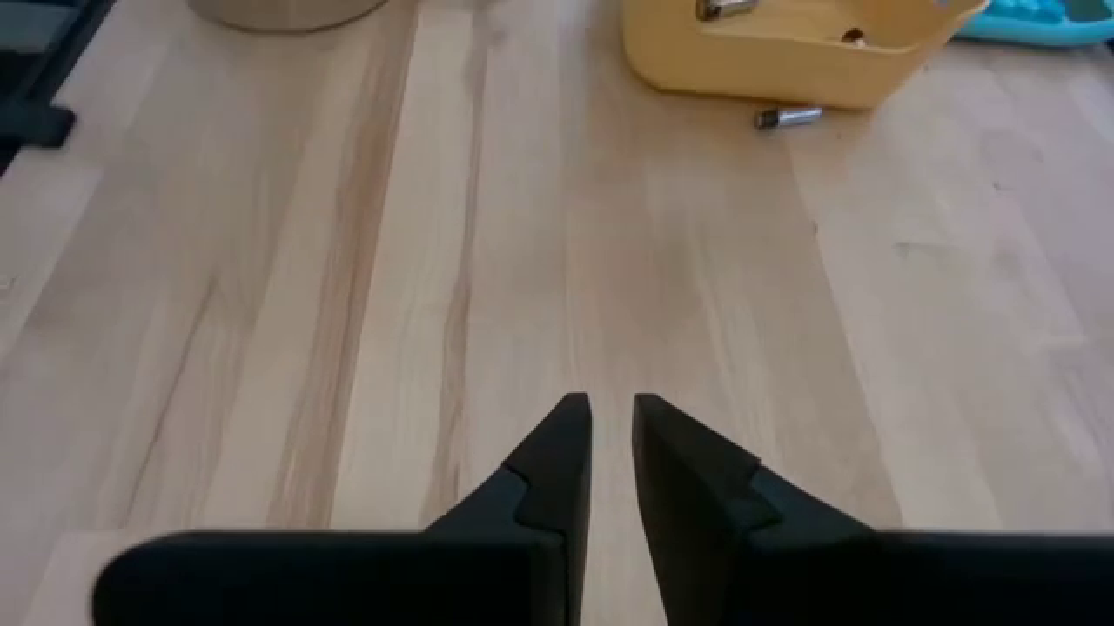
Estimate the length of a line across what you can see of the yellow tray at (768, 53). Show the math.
Actual span ≈ 17.0 cm
Edge pixels: (627, 54), (928, 54)
Span in pixels = 928 - 627 = 301 px
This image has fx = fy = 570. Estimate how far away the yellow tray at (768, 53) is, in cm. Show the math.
Distance from the camera = focal length * actual span / span in pixels = 570 * 17.0 / 301 = 32.2 cm
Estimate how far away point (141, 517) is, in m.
0.20
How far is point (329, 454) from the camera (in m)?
0.21
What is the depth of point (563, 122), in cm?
31.8
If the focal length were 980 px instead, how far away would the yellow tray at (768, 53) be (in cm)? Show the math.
Distance from the camera = focal length * actual span / span in pixels = 980 * 17.0 / 301 = 55.3 cm
